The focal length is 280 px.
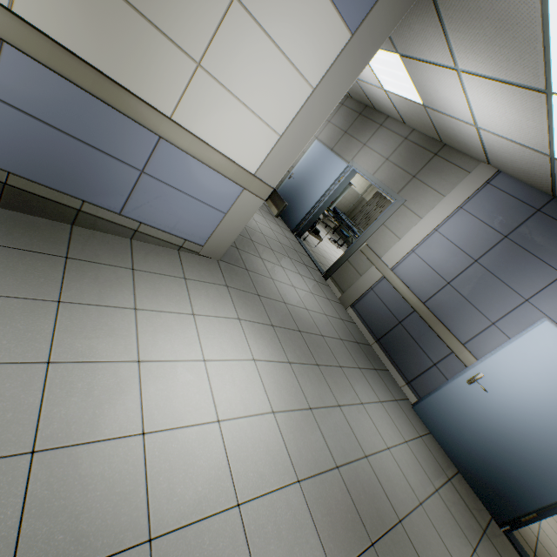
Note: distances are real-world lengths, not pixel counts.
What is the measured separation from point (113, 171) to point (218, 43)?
1.34 m

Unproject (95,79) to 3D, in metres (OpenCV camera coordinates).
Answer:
(-1.29, -1.40, 1.96)

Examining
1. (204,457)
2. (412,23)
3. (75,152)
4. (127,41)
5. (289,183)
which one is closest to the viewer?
(204,457)

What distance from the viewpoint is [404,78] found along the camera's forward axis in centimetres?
408

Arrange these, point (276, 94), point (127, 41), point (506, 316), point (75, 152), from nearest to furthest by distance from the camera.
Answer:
point (127, 41)
point (75, 152)
point (276, 94)
point (506, 316)

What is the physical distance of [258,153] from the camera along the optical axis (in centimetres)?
283

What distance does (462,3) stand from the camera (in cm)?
229

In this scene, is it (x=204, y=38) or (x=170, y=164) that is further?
(x=170, y=164)

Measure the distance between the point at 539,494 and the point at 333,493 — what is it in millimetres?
2779

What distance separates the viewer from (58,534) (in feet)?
3.96

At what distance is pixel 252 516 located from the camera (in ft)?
5.46

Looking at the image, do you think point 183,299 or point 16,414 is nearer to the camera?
point 16,414

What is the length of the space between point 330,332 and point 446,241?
2435 millimetres

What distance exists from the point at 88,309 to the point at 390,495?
2.98 m

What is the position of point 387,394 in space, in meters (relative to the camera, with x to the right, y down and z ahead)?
(1.55, 1.65, 3.94)

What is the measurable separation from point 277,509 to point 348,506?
69 centimetres

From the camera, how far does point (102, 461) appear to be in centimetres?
147

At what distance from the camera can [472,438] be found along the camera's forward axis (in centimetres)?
356

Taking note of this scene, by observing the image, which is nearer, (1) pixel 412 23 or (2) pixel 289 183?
(1) pixel 412 23

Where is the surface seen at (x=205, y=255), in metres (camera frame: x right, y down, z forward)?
(-0.89, -0.28, 3.43)

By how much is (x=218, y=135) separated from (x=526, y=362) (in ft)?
14.2

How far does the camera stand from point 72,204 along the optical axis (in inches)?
98.0

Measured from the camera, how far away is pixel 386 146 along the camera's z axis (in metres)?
5.84
